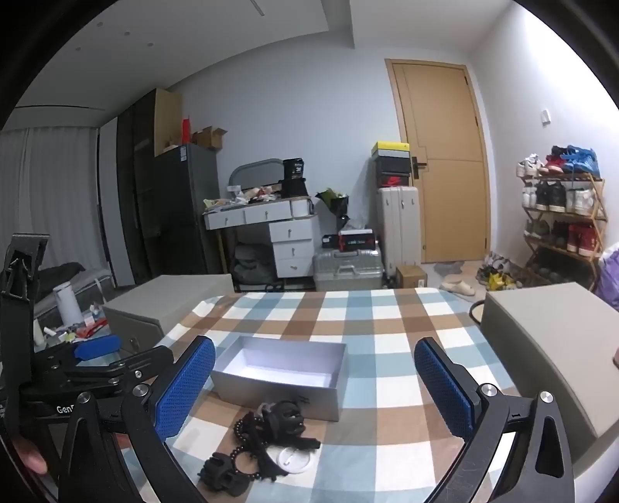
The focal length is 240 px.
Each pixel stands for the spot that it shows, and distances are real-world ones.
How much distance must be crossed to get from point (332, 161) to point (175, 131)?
1845mm

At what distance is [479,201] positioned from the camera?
1.91 meters

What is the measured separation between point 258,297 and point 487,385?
691 mm

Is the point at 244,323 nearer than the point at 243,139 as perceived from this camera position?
Yes

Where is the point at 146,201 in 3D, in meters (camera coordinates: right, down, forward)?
(-1.821, -0.722, 2.016)

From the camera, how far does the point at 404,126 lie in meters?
1.84

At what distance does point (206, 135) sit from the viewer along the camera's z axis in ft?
6.49

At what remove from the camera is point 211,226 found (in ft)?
6.40

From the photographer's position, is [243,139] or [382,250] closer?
[382,250]

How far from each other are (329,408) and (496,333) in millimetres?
362

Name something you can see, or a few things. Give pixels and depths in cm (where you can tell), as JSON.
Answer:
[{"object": "beaded bracelet", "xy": [239, 430]}, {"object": "checked tablecloth", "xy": [387, 348], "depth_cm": 40.1}, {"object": "open silver box", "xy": [282, 391], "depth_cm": 26.4}]

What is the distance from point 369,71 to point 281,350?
2538mm

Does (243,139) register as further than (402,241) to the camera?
Yes

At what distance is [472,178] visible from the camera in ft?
6.10

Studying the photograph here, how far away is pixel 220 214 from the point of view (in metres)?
1.90

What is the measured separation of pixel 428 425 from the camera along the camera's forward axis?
0.23 metres

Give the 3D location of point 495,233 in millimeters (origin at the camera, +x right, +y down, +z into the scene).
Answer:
(1843, -361, 1929)

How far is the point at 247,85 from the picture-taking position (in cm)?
191.7
